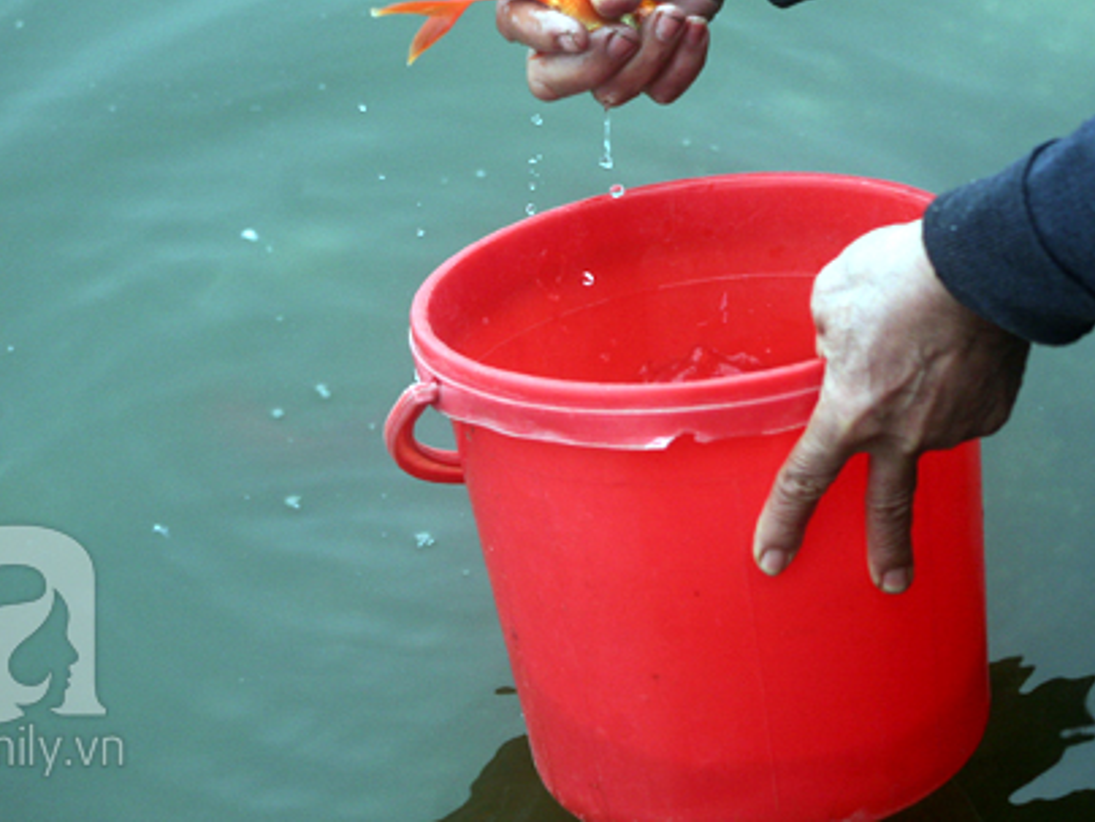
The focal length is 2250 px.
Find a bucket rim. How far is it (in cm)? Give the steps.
Location: (622, 400)
Edge pixels: (421, 378), (925, 199)
Size in pixels = sqrt((925 - 421)^2 + (378 - 199)^2) = 535 px
True size ≈ 25.0 cm
Depth = focal length * true size / size in pixels = 2250 * 25.0 / 535 = 105.1 cm
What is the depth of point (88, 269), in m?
1.743
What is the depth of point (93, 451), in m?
1.557
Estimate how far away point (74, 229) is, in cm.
178.4
